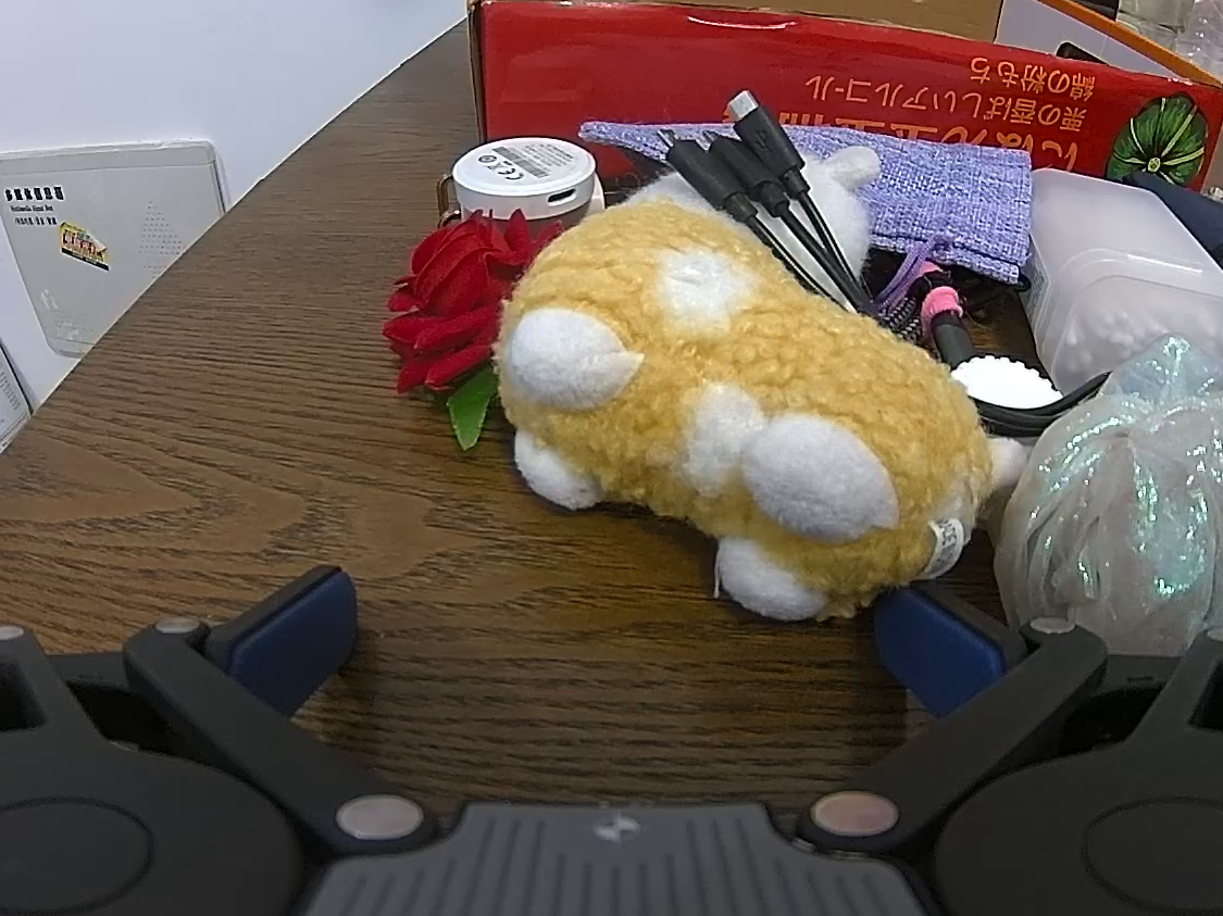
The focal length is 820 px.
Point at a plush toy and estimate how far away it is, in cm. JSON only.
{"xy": [673, 376], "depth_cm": 13.8}
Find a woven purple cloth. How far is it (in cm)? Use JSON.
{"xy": [957, 204], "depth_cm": 22.7}
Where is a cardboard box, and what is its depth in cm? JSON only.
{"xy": [631, 33], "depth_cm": 26.2}
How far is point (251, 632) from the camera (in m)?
0.100
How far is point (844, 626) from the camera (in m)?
0.150
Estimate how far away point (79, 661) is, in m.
0.082
